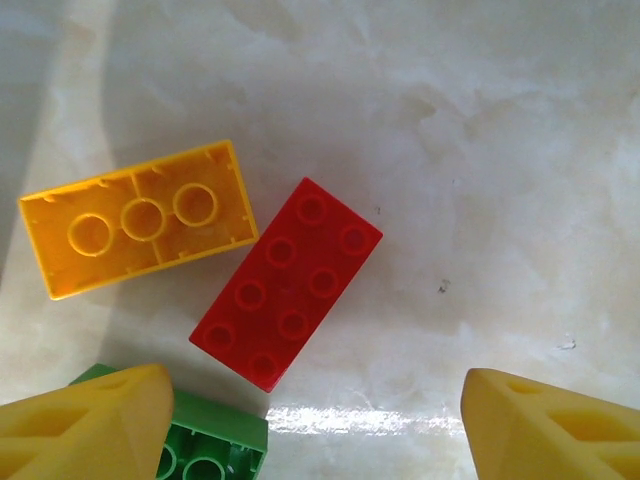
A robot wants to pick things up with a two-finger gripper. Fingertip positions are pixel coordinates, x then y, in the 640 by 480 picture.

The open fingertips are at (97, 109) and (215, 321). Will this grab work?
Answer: No

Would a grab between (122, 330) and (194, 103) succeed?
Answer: Yes

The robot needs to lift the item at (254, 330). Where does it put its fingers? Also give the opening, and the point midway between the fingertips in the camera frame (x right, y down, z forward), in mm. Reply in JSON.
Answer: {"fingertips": [[182, 353], [302, 149]], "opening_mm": 82, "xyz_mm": [-25, 3, 136]}

